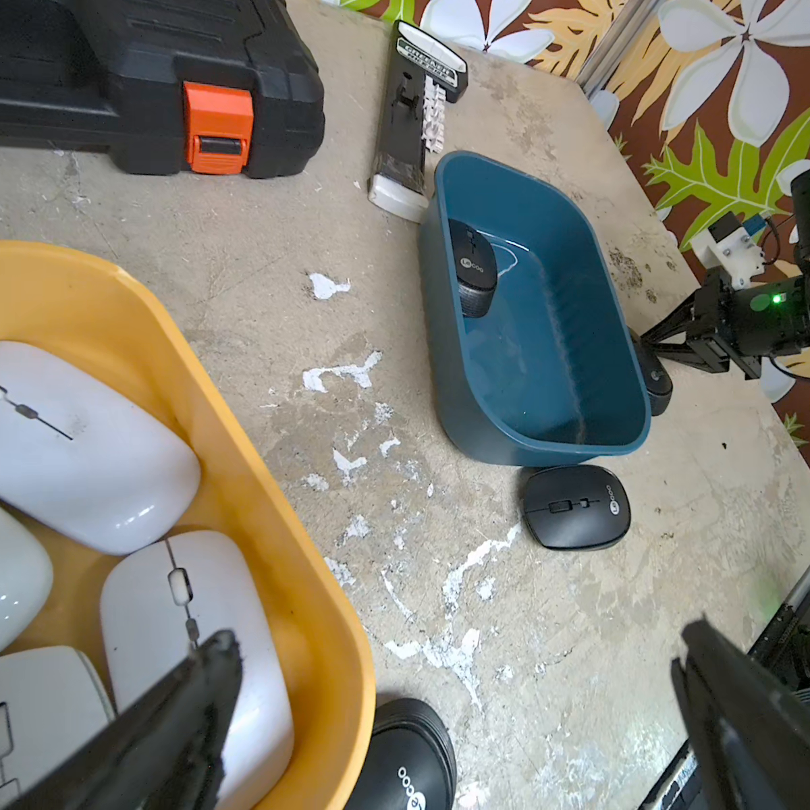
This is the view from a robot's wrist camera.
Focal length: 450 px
To come at the black mice at (576, 499) from its side facing the gripper, should you approach it from its right or left, in the camera's view?
(1) right
(2) left
2
In a camera coordinate system whose z axis points into the scene, would the black mice at (576, 499) sit at a higher z than the white mice at (4, 412)?
(1) no
(2) yes
2
If the frame were rotated by two half-turns, where would the black mice at (576, 499) sit relative to the white mice at (4, 412), left or right?
(1) right
(2) left
1
